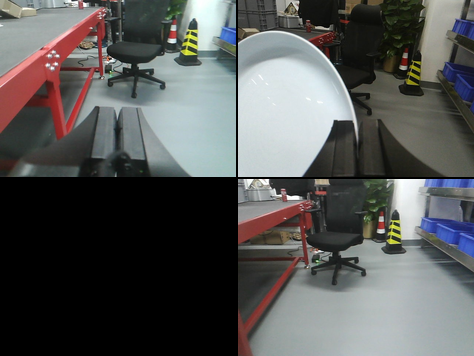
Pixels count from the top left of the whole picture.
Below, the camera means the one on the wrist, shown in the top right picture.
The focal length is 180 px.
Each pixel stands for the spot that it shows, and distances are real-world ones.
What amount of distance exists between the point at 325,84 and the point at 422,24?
2.970 metres

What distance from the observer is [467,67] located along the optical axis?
2270 millimetres

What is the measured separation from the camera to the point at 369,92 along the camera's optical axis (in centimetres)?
251.1

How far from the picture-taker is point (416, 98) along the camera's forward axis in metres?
2.435

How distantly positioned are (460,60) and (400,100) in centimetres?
95.9

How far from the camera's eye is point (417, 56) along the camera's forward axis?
2417 mm

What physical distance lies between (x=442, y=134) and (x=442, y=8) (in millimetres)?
1553

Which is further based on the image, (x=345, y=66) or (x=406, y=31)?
(x=406, y=31)

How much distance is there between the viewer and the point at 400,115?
202.6cm

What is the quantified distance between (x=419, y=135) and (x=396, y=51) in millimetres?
1631

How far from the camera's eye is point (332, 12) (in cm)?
215.8

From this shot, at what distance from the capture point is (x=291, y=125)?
0.164 m

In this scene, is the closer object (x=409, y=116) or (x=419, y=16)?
(x=409, y=116)

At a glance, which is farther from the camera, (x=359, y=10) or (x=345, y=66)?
(x=345, y=66)

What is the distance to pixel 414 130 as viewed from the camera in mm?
1811

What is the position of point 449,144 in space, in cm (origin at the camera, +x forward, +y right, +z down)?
(165.9, 81.8, 55.3)

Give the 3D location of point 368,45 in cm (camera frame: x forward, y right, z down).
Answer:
(194.3, 11.8, -38.5)
